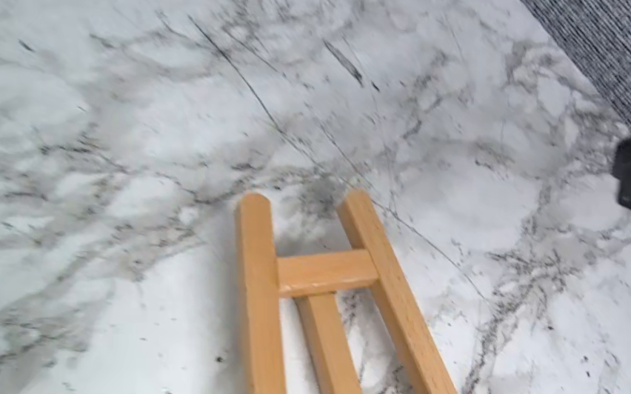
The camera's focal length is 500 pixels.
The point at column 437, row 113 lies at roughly 0.432m from the camera.
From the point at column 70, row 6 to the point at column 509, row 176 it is 0.344m.
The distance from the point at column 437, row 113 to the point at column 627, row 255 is 0.207m.
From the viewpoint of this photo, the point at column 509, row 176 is 0.432m away.
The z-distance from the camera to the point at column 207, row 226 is 0.287m.
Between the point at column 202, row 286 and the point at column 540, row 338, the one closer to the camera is the point at column 202, row 286.
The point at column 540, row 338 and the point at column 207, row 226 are 0.246m apart.
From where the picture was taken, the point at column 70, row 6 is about 0.328m away.
